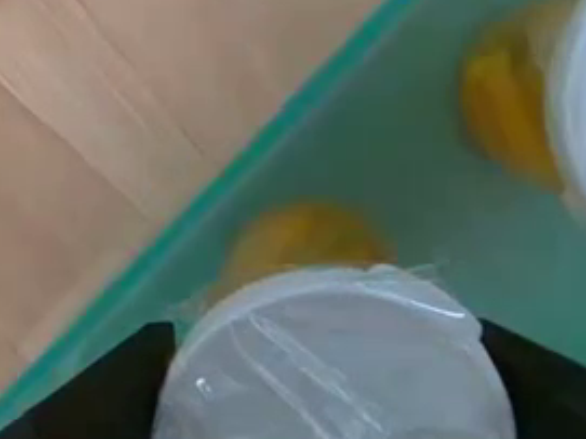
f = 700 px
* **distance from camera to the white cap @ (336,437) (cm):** 8.3
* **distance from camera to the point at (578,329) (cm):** 16.9
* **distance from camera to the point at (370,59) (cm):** 15.7
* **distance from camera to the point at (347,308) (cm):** 8.5
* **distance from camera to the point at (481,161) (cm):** 16.1
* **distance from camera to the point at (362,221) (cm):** 16.3
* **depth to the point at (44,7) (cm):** 15.5
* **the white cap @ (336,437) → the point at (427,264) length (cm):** 8.8
